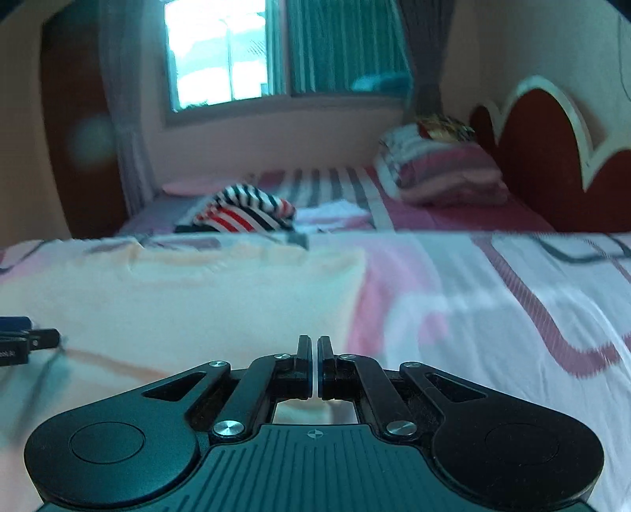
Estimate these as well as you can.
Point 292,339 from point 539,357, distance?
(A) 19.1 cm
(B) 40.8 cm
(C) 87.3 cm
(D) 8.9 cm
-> A
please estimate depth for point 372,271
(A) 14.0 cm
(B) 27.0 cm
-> B
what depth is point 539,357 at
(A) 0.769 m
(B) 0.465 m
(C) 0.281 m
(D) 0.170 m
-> D
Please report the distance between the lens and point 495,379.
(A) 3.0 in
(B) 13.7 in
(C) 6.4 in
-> C
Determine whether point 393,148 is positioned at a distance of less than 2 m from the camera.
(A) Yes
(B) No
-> A
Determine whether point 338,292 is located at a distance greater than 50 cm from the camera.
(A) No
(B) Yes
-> A
